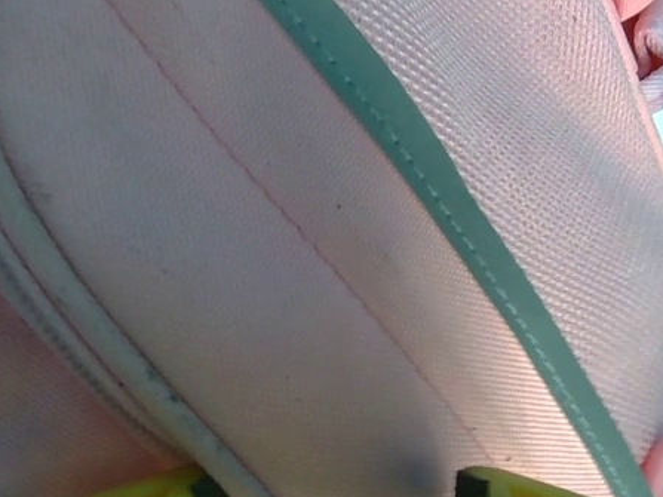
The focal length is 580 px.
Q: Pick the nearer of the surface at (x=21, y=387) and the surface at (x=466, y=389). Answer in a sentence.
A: The surface at (x=21, y=387) is nearer the lens.
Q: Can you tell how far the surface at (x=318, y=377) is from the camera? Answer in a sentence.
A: I'd estimate 92 millimeters.
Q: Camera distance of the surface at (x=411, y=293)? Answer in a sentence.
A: I'd estimate 104 millimeters.
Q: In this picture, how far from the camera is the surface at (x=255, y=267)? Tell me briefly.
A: Around 88 millimeters.
